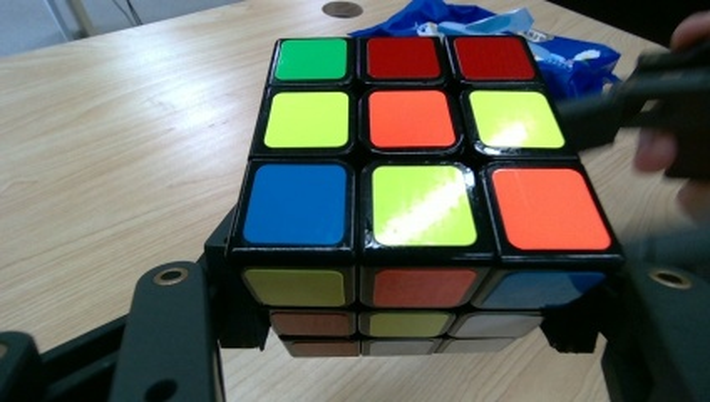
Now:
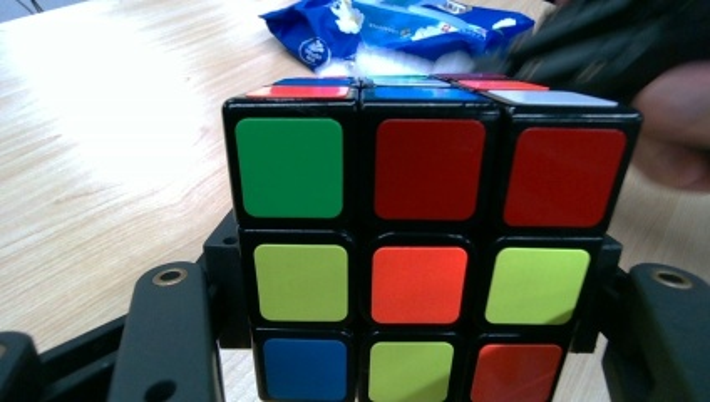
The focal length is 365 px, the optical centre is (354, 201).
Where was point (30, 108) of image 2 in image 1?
[149, 103]
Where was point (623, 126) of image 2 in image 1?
moved
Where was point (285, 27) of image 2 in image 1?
hidden
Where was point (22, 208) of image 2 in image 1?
[142, 189]
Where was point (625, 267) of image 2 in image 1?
hidden
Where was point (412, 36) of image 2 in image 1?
hidden
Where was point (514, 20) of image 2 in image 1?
[599, 53]
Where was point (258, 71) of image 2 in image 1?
hidden
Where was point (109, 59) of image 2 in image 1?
[213, 65]
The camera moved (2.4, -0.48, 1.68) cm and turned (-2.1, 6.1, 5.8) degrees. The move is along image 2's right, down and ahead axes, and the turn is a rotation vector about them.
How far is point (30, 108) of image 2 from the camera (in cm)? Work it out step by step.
Match in image 1: (149, 103)
Lens distortion: small
With the camera's turn undone = (149, 103) rotated by (2.1, -6.1, -5.8) degrees = (81, 106)
Parallax in x = 81 - 30 = 51 px
Pixels from centre = 81 - 354 = -273 px
Depth = (focal length * move right - pixels from centre * move ahead) / parallax = (365 * 2.4 - (-273) * 1.68) / 51 = (876 - (-458.64)) / 51 = 1334.64 / 51 = 26.2 cm
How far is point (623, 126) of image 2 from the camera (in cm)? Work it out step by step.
Match in image 1: it moved, so can't triangulate
Estimated depth: about 5.4 cm
